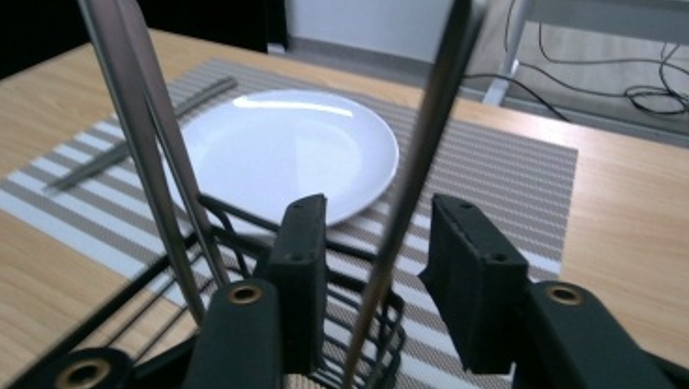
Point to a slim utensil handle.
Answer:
(416, 159)

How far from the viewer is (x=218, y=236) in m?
0.148

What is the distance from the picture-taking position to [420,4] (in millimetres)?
1693

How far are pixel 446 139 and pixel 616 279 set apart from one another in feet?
0.615

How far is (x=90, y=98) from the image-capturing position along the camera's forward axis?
462mm

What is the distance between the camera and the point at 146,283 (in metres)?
0.131

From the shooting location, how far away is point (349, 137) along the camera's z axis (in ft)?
1.286

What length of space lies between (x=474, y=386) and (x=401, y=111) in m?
0.289

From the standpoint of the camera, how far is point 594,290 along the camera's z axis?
0.880ft

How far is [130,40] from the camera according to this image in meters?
0.123

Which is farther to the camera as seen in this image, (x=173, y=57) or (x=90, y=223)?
(x=173, y=57)

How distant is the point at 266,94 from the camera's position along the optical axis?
1.407 feet

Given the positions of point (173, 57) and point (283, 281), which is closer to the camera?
point (283, 281)

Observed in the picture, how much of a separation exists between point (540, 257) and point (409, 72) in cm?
172.1

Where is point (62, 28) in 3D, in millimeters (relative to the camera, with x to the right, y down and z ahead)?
(-670, -394, 970)

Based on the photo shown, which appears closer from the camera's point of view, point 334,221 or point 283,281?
point 283,281

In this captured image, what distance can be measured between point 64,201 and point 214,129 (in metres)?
0.139

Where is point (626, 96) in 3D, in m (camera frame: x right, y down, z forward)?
(1.182, -0.412, 1.707)
